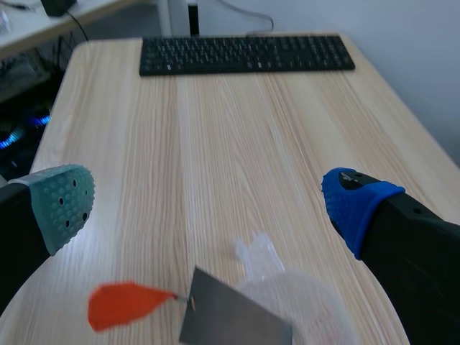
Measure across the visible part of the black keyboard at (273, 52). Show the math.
True span ≈ 41.7 cm
Edge pixels: (141, 56), (346, 51)
Span in the image = √((346 − 141)² + (56 − 51)²) = 205 px
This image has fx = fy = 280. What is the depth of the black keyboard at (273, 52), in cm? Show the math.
Depth = focal length × true span ÷ span in the image = 280 × 41.7 ÷ 205 = 57.0 cm
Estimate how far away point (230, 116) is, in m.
0.460
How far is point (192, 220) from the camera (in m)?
0.340
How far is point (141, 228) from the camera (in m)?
0.330
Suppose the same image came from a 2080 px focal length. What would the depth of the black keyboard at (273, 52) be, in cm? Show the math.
Depth = focal length × true span ÷ span in the image = 2080 × 41.7 ÷ 205 = 423.1 cm
